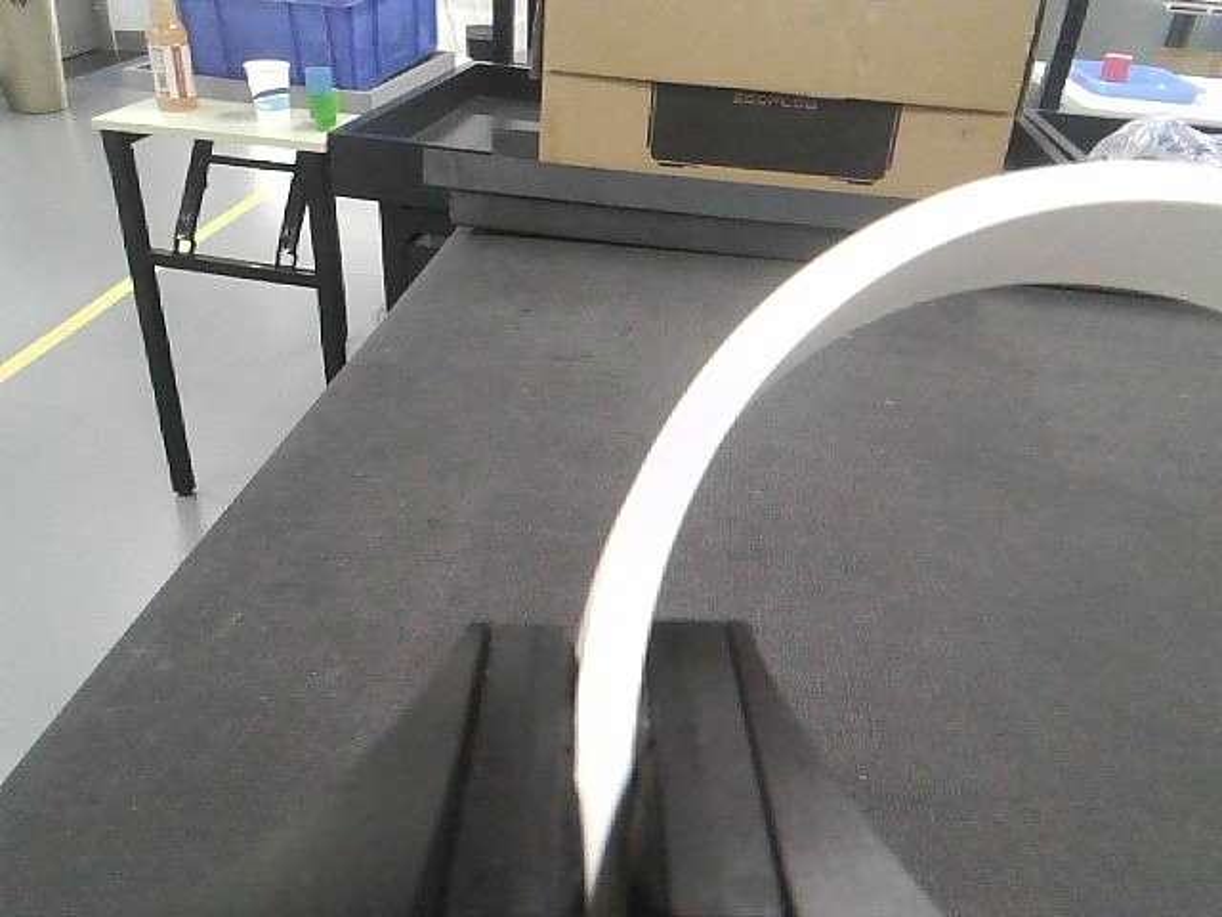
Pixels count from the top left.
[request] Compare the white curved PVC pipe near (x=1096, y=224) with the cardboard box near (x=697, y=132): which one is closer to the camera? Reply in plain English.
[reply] Measured from the camera, the closer of the white curved PVC pipe near (x=1096, y=224) and the cardboard box near (x=697, y=132) is the white curved PVC pipe.
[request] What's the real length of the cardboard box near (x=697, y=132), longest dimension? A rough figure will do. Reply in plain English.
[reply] End to end, the cardboard box near (x=697, y=132) spans about 0.5 metres.
